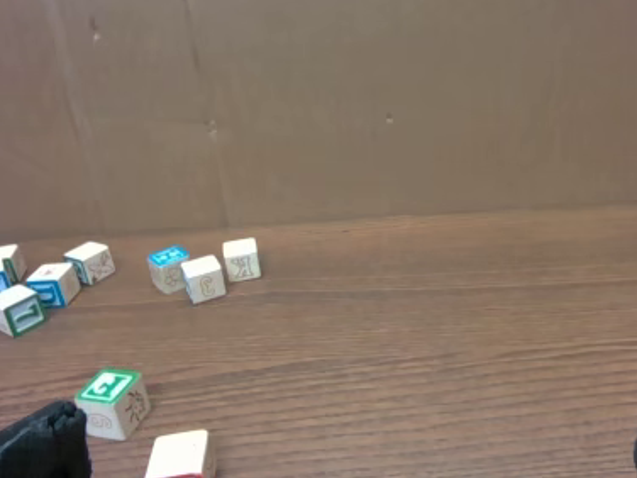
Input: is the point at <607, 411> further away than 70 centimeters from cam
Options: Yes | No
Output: No
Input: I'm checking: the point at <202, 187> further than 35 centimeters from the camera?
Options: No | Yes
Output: Yes
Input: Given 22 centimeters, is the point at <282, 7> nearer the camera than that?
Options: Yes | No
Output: No
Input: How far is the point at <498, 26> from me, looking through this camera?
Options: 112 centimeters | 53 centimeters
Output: 53 centimeters
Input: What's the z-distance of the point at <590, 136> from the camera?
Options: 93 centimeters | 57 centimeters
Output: 57 centimeters
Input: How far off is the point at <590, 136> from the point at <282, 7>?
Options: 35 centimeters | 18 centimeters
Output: 35 centimeters
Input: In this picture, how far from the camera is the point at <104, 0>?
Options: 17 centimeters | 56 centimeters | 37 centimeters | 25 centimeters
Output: 56 centimeters
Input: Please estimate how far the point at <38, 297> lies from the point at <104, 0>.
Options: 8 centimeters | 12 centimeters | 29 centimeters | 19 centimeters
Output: 29 centimeters
